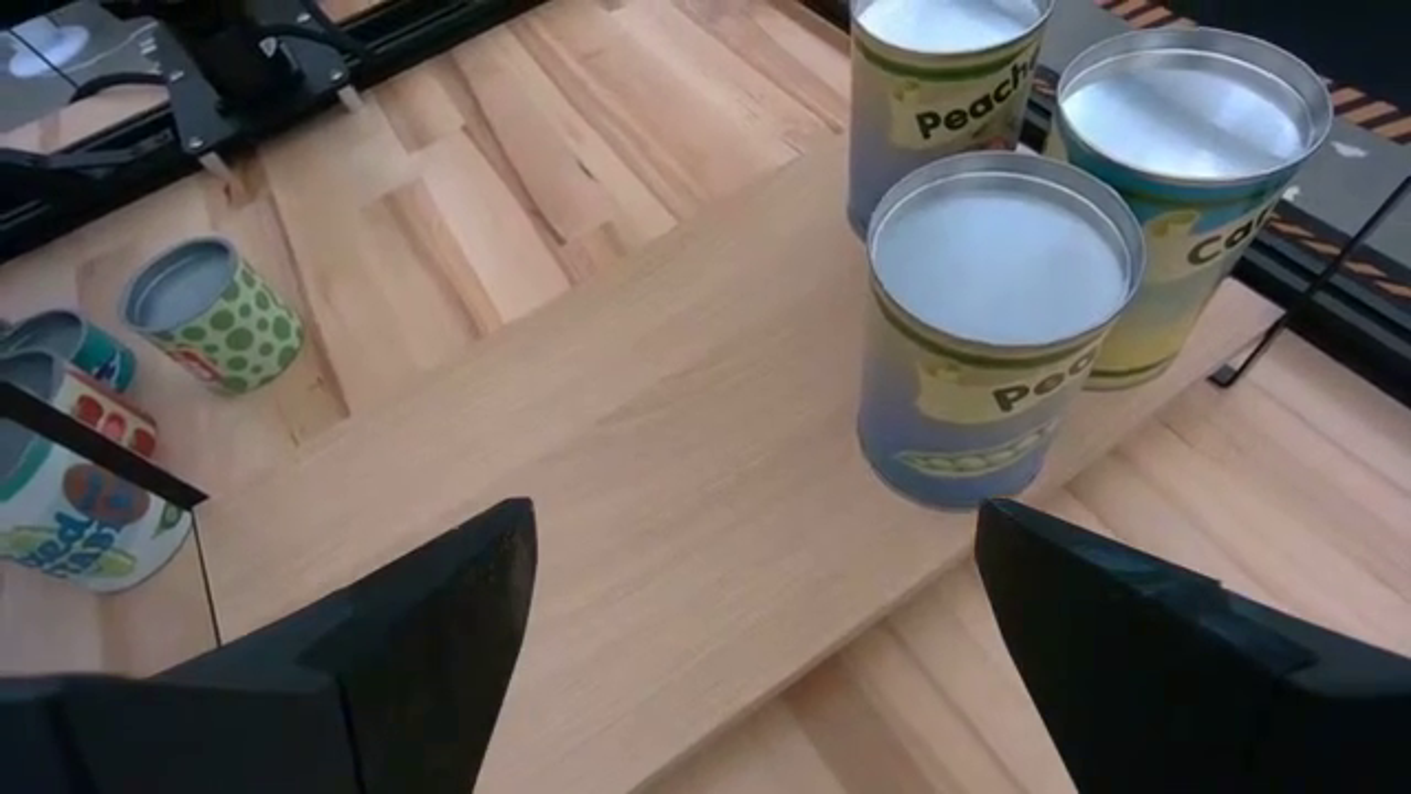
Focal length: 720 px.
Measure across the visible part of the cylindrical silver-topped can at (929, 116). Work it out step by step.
True size ≈ 6.1 cm
Edges: (851, 115), (1021, 119)
Apparent size = sqrt((1021 - 851)^2 + (119 - 115)^2) = 170 px
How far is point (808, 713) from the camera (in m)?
0.26
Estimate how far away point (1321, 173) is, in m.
1.42
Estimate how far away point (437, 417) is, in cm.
30.8
